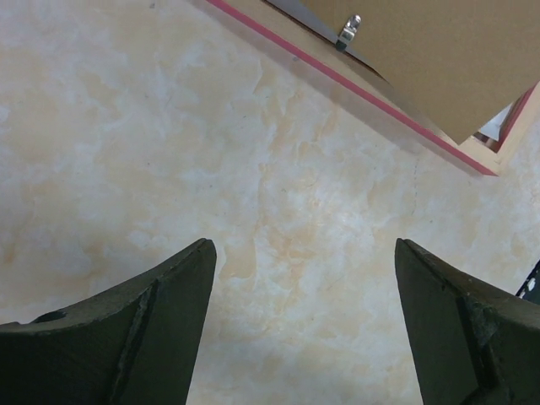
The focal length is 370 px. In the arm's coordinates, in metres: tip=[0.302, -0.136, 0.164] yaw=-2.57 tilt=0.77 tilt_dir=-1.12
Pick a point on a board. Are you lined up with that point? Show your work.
Board: pixel (464, 50)
Spot straight below the gripper: (283, 206)
Offset right in the picture ≈ 0.107 m
Offset up in the picture ≈ 0.105 m
Picture right, in the arm's axes = (cos(yaw), sin(yaw)) = (cos(-2.57), sin(-2.57)) = (-0.841, -0.541)
Picture up, in the arm's axes = (-sin(yaw), cos(yaw)) = (0.541, -0.841)
Move = offset right × picture right + offset up × picture up = 0.107 × (-0.841, -0.541) + 0.105 × (0.541, -0.841) = (-0.033, -0.146) m
Goal = tip + move = (0.302, -0.136) + (-0.033, -0.146) = (0.269, -0.282) m
Length of the move = √((-0.033)² + (-0.146)²) = 0.150 m
Lined up (within 0.02 m)? 0.150 ≥ 0.02, so no
